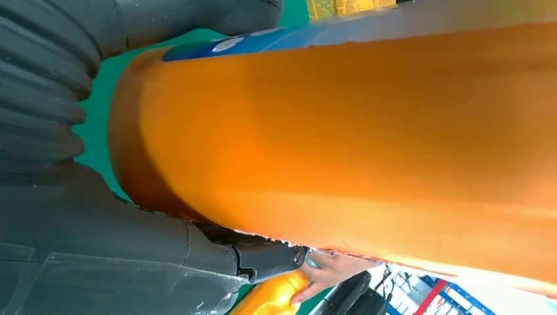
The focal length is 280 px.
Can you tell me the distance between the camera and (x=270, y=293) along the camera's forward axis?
1.488 feet

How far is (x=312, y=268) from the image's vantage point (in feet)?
1.564

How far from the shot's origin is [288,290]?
1.499 ft

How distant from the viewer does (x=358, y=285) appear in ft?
2.518

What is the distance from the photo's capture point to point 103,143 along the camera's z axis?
22.0 centimetres

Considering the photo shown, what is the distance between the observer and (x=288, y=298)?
1.489 feet

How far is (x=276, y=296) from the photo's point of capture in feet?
1.480
